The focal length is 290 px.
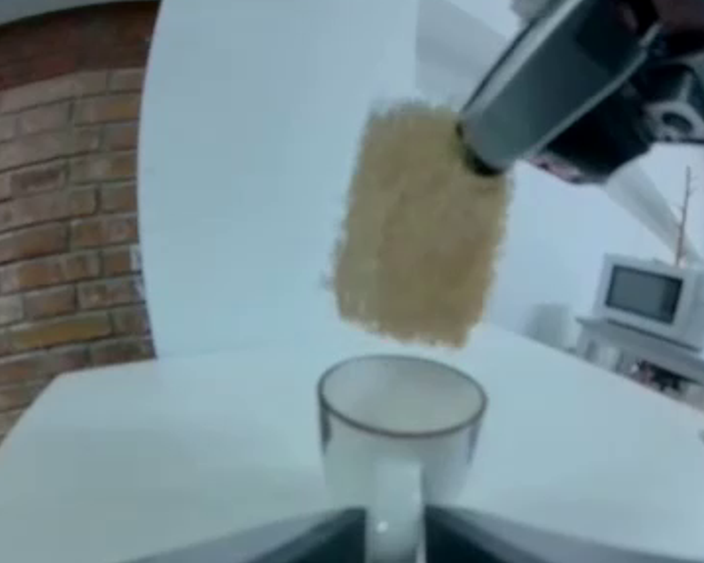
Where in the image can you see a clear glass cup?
[399, 428]

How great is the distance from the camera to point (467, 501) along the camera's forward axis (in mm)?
148

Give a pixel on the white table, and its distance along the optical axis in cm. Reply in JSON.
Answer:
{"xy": [155, 452], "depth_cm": 19.0}

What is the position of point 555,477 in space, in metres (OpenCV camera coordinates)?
(0.156, 0.143, 0.159)

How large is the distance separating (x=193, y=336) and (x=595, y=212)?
1438 mm

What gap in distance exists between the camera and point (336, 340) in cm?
48.4

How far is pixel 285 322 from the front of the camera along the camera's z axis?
0.46m

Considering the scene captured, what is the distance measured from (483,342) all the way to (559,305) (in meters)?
0.81

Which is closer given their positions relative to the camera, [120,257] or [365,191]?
[365,191]

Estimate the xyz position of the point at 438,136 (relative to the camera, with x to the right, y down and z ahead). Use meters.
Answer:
(0.027, -0.049, 0.096)

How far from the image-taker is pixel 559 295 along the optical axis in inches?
40.19

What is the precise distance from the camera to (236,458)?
19.1cm

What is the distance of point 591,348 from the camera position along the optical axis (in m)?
0.89

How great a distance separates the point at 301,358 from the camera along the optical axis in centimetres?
40.0

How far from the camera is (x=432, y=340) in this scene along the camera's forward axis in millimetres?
116

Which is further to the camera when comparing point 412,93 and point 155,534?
point 412,93

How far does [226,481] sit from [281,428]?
73 mm

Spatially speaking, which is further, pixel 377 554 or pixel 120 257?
pixel 120 257

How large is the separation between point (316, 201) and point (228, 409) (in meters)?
0.32
